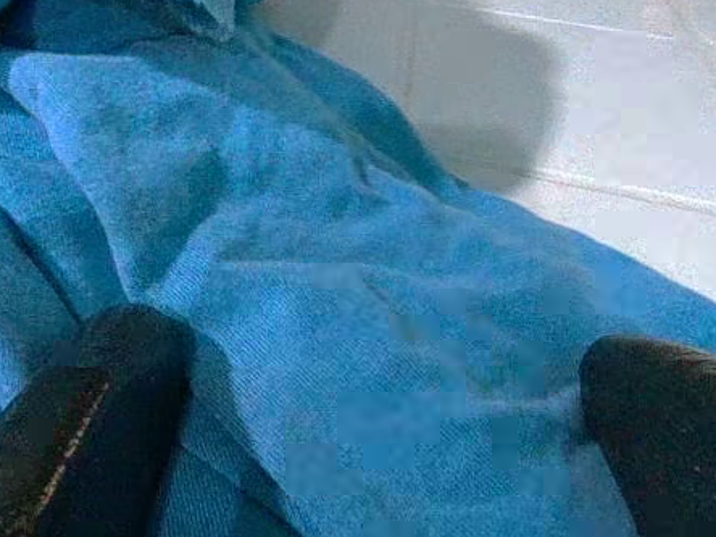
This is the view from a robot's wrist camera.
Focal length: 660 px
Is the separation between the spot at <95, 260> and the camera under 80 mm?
no

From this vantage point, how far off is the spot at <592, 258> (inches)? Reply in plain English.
In this image, the depth of the spot at <592, 258> is roughly 5.4 in.

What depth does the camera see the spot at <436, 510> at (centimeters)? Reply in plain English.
Looking through the camera, the spot at <436, 510> is about 7.8 cm away.

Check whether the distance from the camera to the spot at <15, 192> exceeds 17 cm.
no

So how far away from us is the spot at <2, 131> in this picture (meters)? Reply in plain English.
The spot at <2, 131> sits 0.117 m from the camera.

